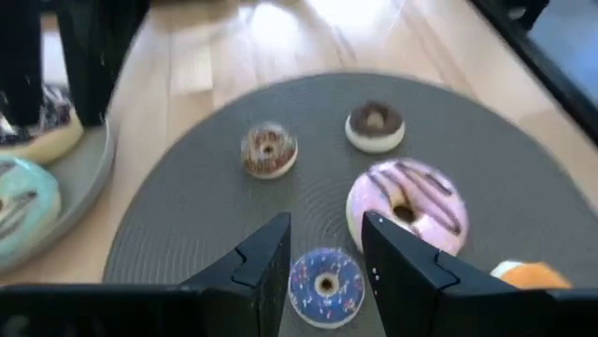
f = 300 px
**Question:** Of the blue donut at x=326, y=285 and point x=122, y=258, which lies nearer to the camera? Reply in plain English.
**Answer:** Should be the blue donut at x=326, y=285.

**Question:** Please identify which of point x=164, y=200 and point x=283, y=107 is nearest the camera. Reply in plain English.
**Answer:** Point x=164, y=200 is in front.

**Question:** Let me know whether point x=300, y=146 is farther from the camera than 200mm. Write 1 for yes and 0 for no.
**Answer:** 1

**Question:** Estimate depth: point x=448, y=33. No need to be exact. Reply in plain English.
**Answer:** I'd estimate 333mm.

